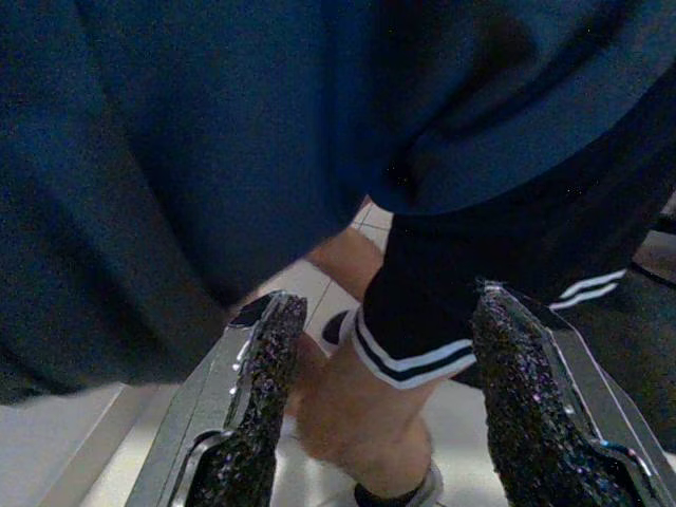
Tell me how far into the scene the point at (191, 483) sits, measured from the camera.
Its depth is about 6.2 cm.
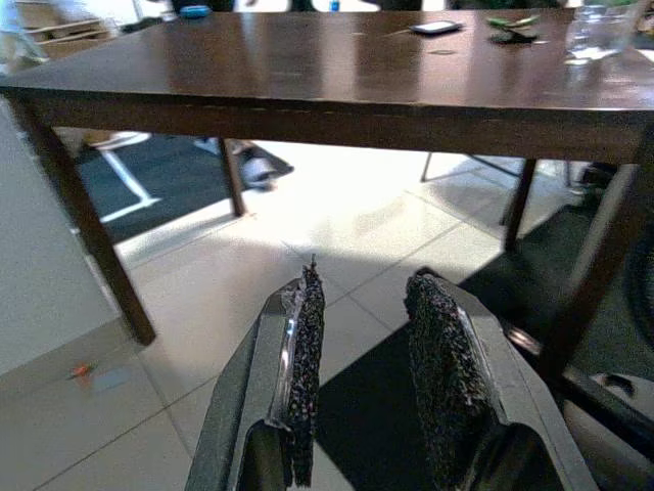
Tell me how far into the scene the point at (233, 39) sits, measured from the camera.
Its depth is about 87.7 cm.
